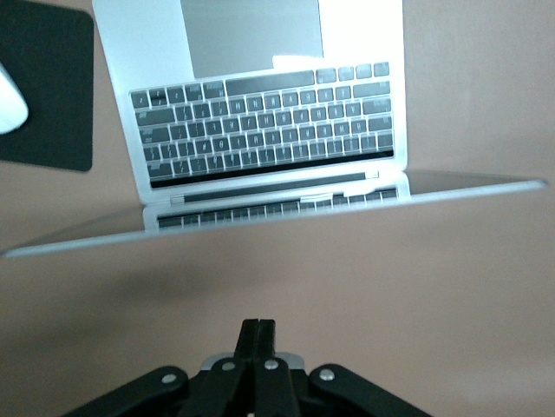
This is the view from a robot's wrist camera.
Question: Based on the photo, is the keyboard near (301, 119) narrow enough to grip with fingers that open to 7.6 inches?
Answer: yes

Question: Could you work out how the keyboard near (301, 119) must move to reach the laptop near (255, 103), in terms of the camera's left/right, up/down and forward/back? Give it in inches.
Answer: 2 inches to the left, then 1 inch up, then 0 inches back

